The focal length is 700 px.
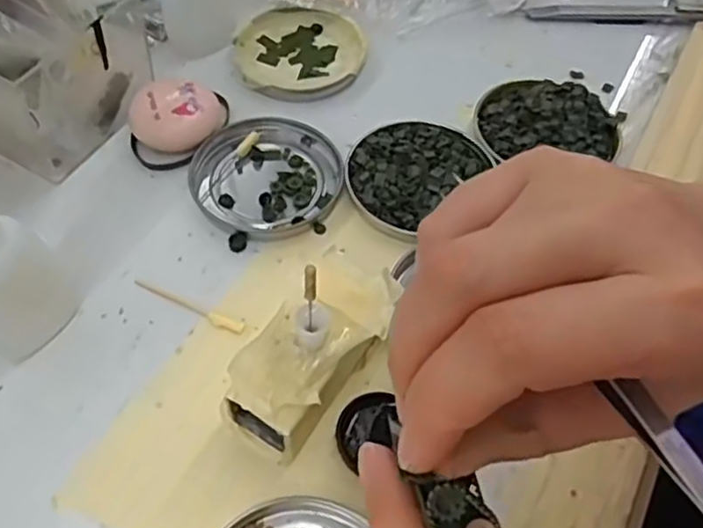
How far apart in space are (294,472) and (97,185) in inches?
7.44

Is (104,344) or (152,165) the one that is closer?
(104,344)

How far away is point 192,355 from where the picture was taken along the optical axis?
310 mm

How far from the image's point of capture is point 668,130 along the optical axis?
1.327ft

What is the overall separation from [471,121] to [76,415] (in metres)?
0.26

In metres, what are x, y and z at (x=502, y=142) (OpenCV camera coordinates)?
(0.083, -0.067, 0.386)

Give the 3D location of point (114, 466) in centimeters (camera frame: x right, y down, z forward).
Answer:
(-9.6, 8.2, 28.1)

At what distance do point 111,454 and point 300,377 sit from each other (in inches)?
3.42

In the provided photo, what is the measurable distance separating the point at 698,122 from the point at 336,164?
0.21 metres

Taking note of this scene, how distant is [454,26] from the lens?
0.45 meters

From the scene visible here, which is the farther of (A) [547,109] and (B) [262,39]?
(B) [262,39]

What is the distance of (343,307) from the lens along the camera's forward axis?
0.29 meters

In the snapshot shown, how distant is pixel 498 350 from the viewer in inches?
5.76

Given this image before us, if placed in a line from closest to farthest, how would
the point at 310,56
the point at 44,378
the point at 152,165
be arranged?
the point at 44,378 → the point at 152,165 → the point at 310,56

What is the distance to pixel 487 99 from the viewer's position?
404 mm

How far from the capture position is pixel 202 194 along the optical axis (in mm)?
365

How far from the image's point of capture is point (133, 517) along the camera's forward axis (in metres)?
0.27

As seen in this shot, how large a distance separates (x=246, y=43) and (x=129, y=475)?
27.4 centimetres

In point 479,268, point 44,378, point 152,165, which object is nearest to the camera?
point 479,268

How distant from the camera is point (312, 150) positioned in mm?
383

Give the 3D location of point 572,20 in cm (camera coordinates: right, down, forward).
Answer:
(14.6, -16.1, 46.2)

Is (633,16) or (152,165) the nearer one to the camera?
(152,165)

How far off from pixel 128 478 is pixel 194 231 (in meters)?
0.12
